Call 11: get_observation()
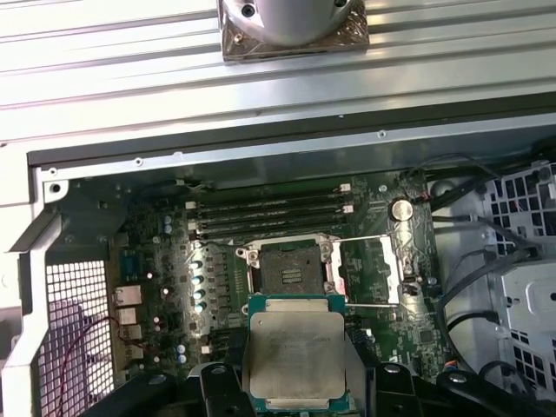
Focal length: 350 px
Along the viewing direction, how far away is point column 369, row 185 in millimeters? 340 millimetres.
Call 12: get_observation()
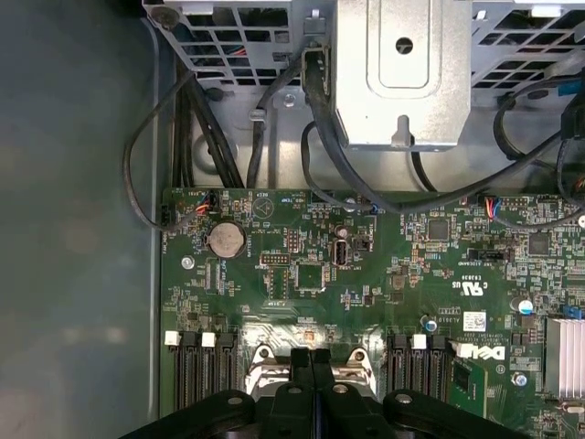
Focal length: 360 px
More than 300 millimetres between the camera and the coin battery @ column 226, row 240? No.
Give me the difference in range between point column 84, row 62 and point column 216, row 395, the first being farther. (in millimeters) 30 millimetres.
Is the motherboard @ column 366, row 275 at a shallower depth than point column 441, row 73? No.
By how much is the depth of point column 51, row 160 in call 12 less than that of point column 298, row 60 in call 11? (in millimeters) 248 millimetres.
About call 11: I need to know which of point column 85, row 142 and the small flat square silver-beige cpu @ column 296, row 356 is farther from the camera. Point column 85, row 142.
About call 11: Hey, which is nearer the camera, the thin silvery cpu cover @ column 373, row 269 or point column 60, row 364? Point column 60, row 364.
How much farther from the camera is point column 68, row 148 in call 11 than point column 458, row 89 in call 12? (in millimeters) 68 millimetres.
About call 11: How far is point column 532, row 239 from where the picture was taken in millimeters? 287 millimetres.
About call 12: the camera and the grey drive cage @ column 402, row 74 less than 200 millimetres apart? Yes.
